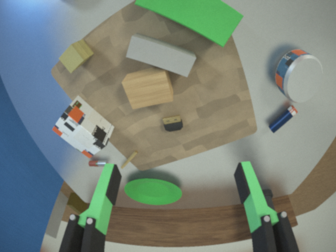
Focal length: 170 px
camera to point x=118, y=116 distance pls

0.28 m

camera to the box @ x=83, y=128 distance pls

0.24 m

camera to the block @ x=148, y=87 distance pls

0.21 m

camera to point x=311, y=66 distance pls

0.17 m

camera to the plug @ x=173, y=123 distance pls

0.28 m

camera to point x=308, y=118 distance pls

0.27 m

